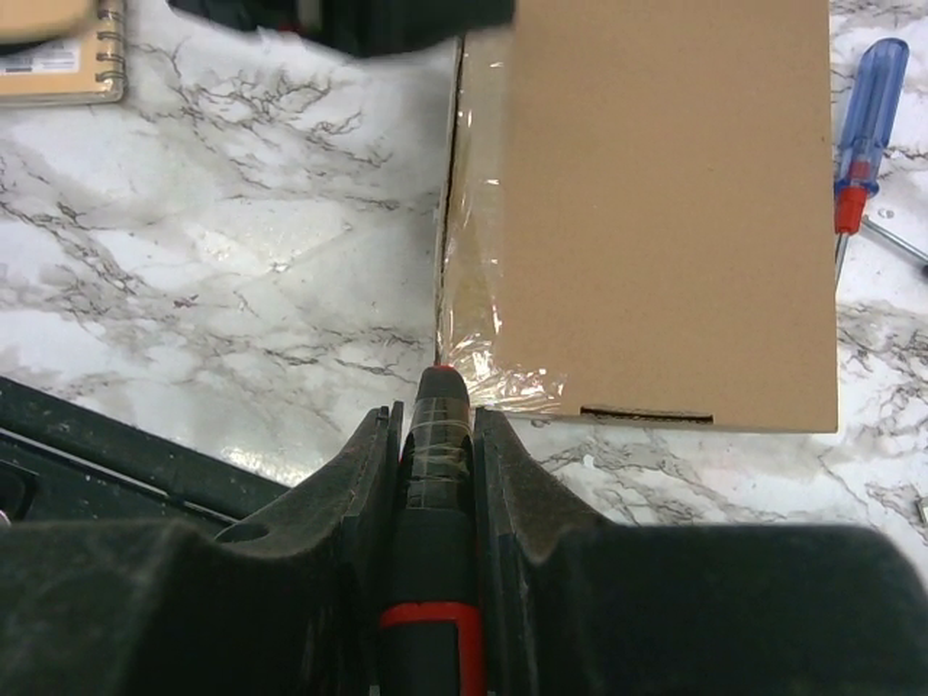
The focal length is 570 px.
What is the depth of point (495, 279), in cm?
26.6
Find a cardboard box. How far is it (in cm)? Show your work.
Position in the image: (653, 282)
Edge pixels: (445, 216), (831, 216)
Size in the image = 831 - 445 = 386 px
True size ≈ 18.5 cm
Depth = focal length × true size / size in the image = 570 × 18.5 / 386 = 27.3 cm
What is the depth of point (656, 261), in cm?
26.8
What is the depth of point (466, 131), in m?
0.272
